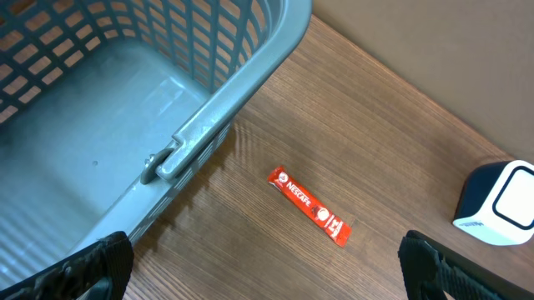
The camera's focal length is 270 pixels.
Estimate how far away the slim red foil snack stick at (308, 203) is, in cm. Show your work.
Physical size ≈ 15.6 cm
Endpoints: (273, 171), (347, 238)
Size in pixels = √((347 − 273)² + (238 − 171)²) = 100 px
Distance from the camera = focal length × physical size / size in pixels = 270 × 15.6 / 100 = 42.1 cm
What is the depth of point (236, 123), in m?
0.444
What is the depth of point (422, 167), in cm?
47.6
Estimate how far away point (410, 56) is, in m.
0.473
